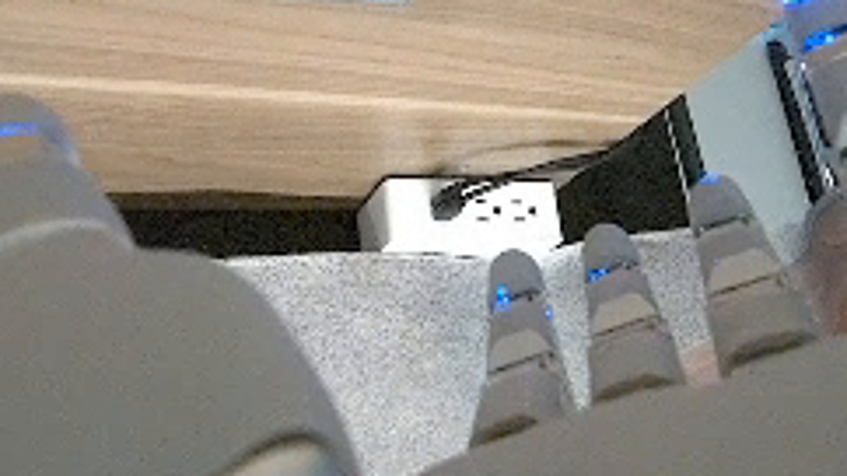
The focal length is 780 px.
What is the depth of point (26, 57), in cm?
36.5
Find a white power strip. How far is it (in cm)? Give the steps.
Pixel: (509, 222)
Edges: (362, 218), (558, 218)
Size in the image = 558 − 362 = 196 px
True size ≈ 14.8 cm
Depth = focal length × true size / size in the image = 780 × 14.8 / 196 = 58.9 cm
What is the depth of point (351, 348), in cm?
51.7
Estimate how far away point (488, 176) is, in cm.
55.7
